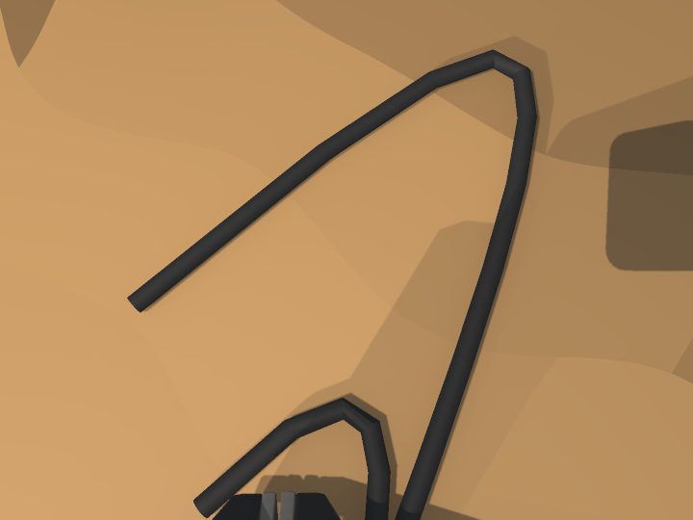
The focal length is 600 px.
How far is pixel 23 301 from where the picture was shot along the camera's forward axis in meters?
0.130

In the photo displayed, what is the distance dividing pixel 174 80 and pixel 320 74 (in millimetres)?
36

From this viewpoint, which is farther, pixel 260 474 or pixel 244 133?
pixel 244 133

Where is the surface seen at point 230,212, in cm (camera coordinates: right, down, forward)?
(-2.6, -1.1, 13.4)

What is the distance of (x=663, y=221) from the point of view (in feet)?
0.414

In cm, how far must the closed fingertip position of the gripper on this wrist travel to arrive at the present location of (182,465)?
2.1

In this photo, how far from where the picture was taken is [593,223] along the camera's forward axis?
0.417ft

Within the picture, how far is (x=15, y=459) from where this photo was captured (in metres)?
0.118

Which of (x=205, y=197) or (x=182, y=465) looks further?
(x=205, y=197)

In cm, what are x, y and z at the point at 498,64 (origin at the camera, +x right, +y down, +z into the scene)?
(3.5, -4.5, 13.9)

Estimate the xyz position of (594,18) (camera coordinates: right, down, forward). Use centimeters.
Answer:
(6.0, -5.9, 14.6)

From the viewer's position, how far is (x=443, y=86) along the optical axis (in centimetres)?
14.2

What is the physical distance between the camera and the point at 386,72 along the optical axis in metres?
0.145

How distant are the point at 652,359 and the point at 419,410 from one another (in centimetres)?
4.6

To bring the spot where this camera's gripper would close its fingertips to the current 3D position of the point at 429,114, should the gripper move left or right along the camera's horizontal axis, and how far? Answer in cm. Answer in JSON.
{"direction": "right", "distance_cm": 3.1}

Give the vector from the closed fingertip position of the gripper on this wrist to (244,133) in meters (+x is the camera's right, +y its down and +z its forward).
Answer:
(-0.012, -0.073, 0.033)

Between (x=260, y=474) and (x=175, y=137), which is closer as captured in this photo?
(x=260, y=474)

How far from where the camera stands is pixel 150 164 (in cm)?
14.0

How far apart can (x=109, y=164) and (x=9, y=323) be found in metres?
0.041

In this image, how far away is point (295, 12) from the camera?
0.502 ft

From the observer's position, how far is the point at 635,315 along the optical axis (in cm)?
12.0

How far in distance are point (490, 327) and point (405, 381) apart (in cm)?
2.0

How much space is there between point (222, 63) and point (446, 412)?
0.099 metres
